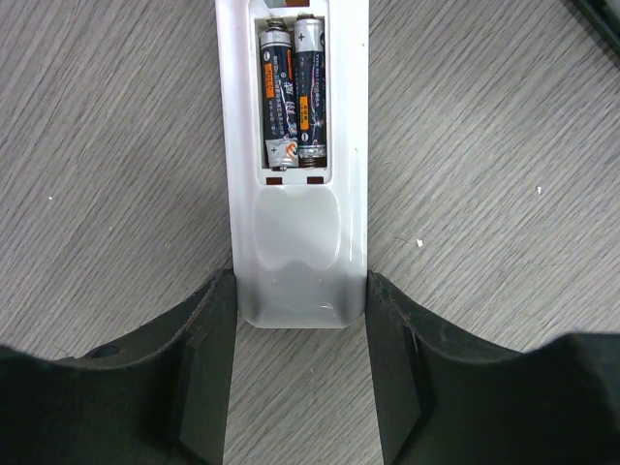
**I want to know the distance between the gripper fingertips and the white remote located at (298, 252). Use m. Reply in plain English.**
From the end effector fingertips to the white remote located at (298, 252) it is 0.023 meters.

